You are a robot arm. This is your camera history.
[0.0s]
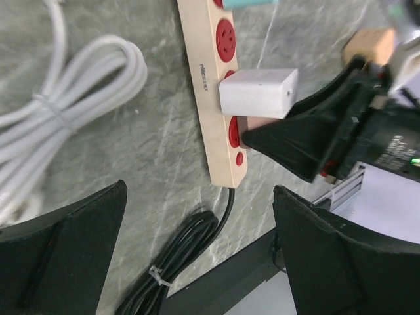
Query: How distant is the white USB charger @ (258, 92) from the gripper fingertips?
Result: approx 10.3 centimetres
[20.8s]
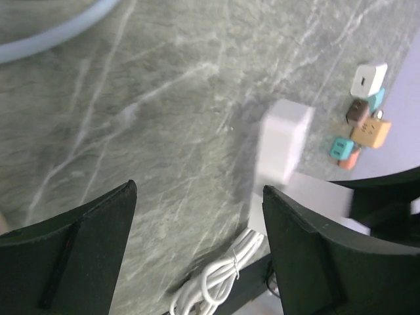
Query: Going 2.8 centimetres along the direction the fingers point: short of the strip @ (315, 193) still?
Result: yes
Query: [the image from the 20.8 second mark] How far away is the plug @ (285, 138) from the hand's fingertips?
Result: Roughly 10.2 centimetres.
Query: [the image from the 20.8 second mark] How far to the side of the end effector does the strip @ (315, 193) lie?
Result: Approximately 10.2 centimetres right.
